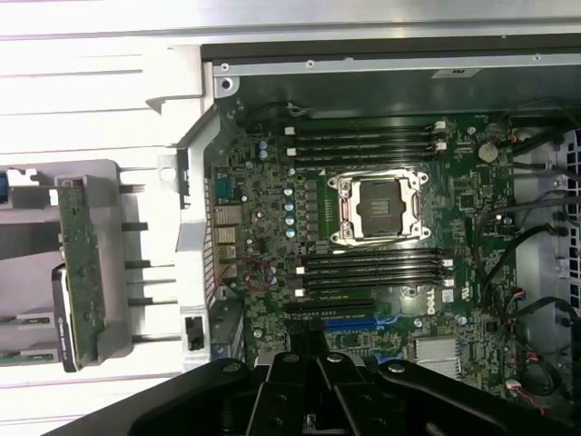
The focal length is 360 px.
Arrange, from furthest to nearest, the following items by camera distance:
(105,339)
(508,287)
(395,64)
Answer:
(508,287)
(105,339)
(395,64)

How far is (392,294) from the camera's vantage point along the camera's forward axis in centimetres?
36.6

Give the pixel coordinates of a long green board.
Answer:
(79, 272)

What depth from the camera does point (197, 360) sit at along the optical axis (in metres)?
0.21

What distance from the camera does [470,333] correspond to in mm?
370

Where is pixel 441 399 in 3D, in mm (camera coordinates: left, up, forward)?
(-37, -43, 87)

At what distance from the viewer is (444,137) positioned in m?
0.35

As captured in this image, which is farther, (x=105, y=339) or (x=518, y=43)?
(x=105, y=339)

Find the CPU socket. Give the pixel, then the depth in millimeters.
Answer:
(380,207), 359 millimeters

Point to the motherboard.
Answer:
[263, 228]

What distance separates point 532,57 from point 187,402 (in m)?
0.26

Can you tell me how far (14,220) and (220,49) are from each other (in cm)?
30.3

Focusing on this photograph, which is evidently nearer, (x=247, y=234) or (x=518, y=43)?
(x=518, y=43)

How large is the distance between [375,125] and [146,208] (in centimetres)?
25.0

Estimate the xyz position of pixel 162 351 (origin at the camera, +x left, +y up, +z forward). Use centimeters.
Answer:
(13.5, -13.8, 37.9)

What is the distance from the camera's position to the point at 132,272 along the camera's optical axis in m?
0.38

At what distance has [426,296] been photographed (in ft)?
1.20

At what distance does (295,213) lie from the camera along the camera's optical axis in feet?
1.18

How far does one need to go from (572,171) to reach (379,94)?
24.7cm

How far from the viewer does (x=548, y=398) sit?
0.36m
